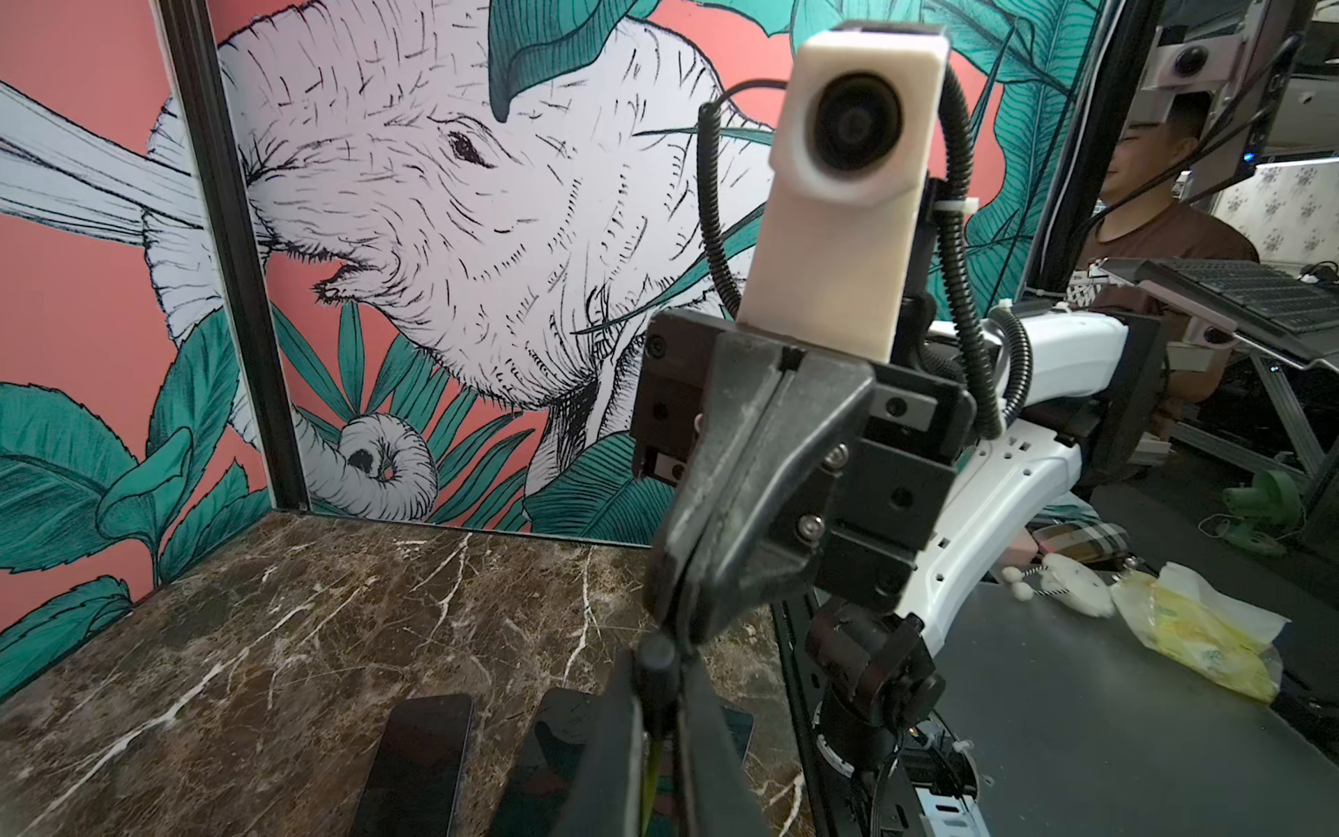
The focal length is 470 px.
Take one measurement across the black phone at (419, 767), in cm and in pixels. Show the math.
Physical size ≈ 7.4 cm
Edge pixels: (374, 758), (460, 776)
Size in pixels = √((460 − 374)² + (776 − 758)²) = 88 px
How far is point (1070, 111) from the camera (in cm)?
55.2
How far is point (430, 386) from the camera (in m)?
0.684
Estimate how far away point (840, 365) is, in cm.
12.9
